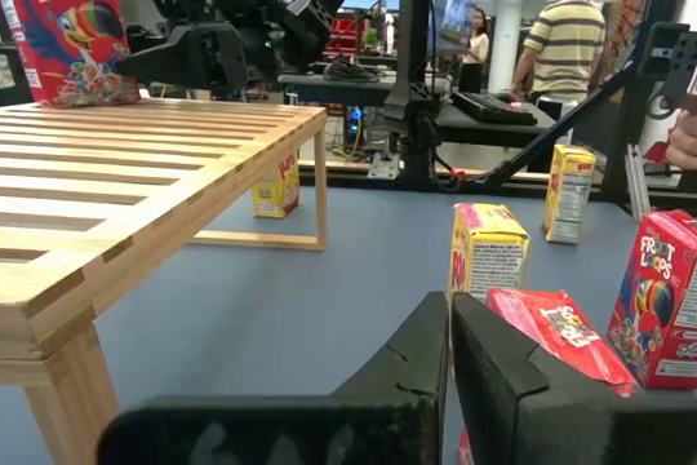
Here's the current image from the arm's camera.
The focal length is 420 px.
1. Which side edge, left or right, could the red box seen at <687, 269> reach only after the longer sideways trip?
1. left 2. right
1
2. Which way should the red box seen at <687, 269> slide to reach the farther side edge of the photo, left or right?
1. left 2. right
1
